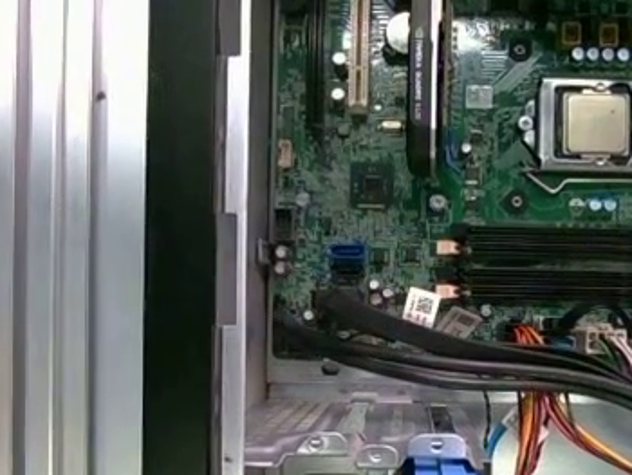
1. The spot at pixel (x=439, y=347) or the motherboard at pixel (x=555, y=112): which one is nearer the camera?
That would be the spot at pixel (x=439, y=347).
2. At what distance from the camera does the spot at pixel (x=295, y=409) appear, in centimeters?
It's 32.1 cm away.
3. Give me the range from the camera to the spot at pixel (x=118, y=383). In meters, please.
Looks like 0.383 m.
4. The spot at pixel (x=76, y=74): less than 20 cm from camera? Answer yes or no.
no
